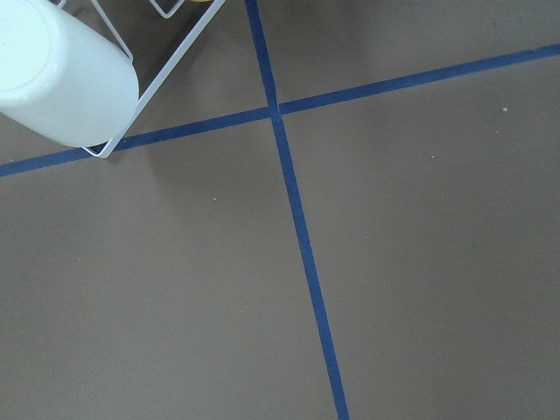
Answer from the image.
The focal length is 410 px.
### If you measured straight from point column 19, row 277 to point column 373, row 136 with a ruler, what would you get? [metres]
Close to 0.332 metres.

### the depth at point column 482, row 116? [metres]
Estimated at 0.358 metres.

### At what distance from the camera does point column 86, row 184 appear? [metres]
Approximately 0.353 metres.

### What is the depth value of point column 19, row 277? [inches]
About 13.9 inches.

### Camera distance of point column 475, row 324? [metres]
Point column 475, row 324 sits about 0.361 metres away.

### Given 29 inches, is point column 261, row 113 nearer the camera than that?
yes

